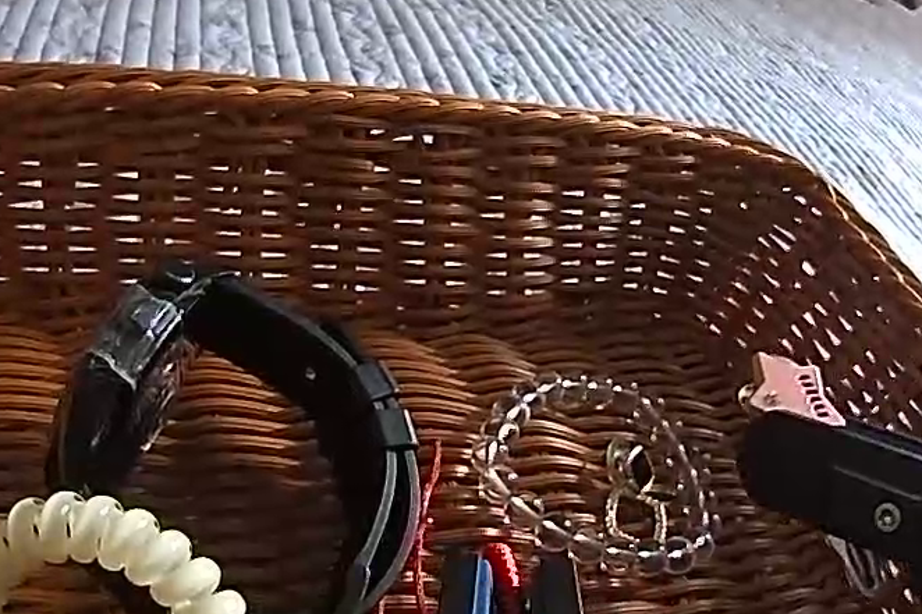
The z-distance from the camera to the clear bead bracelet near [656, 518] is 0.194 m.
